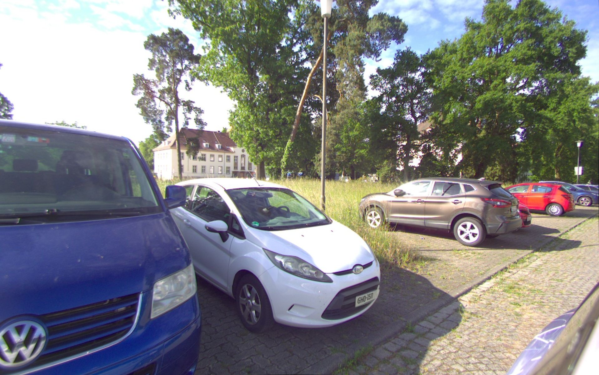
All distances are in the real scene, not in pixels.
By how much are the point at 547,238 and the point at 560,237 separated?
632 mm

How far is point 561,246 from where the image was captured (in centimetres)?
758

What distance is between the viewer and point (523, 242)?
7749mm

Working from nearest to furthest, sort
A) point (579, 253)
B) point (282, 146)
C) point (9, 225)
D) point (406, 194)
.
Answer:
point (9, 225) < point (579, 253) < point (406, 194) < point (282, 146)

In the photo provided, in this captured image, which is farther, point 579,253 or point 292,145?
point 292,145

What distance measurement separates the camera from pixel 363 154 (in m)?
63.0

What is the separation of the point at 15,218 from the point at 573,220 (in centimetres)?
1628

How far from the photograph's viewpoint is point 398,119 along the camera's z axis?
3432 cm

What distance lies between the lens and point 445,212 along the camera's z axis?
25.8 ft

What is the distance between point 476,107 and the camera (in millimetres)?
42628

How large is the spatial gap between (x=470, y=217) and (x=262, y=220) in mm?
5256

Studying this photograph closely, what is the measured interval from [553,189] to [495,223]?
10383mm

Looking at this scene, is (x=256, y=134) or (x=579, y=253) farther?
(x=256, y=134)

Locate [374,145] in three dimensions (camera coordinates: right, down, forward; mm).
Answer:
(11408, -5285, 44627)

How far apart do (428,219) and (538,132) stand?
135 ft

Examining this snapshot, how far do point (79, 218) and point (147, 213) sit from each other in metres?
0.39

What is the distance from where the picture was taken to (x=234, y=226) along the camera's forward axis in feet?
18.1

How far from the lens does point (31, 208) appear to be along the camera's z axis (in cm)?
173

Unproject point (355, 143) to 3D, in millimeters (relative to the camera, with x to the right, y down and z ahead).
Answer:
(12119, -7815, 62315)

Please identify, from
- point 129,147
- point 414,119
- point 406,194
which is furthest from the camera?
point 414,119

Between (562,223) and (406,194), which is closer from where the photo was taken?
(406,194)

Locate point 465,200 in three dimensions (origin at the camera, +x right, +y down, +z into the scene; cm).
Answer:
(412, 39, 749)

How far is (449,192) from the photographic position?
885 centimetres
